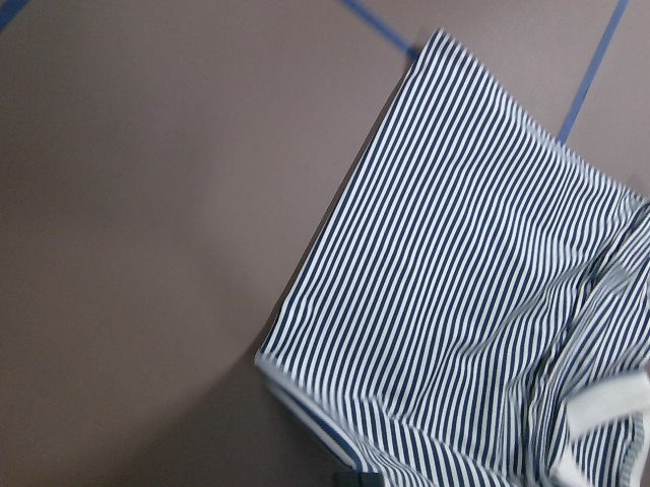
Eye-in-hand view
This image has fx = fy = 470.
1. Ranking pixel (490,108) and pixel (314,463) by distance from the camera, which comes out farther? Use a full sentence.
Ranking pixel (490,108) and pixel (314,463) by depth, the farther comes out as pixel (490,108).
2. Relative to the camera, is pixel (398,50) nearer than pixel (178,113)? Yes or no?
no
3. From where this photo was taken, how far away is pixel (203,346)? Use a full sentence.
From the lens, pixel (203,346) is about 13 in away.
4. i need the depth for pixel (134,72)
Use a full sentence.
Judging by eye, pixel (134,72) is 13 in from the camera.
